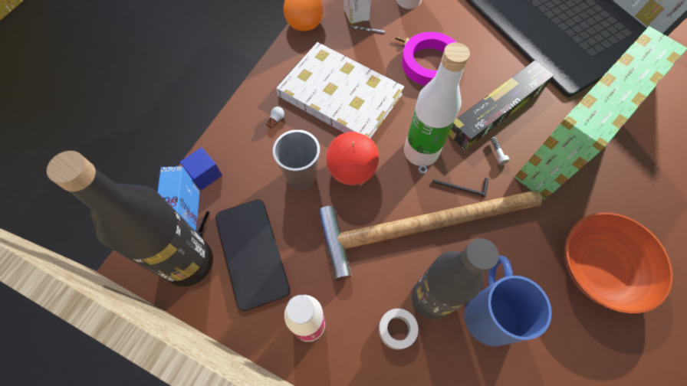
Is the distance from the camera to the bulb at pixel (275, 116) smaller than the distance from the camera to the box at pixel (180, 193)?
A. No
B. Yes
A
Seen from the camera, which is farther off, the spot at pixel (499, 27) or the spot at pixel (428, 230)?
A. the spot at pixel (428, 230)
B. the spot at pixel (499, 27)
B
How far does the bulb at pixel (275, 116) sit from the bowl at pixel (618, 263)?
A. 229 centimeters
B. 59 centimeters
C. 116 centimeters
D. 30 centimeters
B
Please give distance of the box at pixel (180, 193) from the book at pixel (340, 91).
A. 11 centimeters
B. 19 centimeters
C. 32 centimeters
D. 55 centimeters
C
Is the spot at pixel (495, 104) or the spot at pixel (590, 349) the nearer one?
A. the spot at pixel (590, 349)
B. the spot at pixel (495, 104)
A
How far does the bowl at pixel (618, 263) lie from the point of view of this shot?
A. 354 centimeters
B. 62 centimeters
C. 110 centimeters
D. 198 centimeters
B
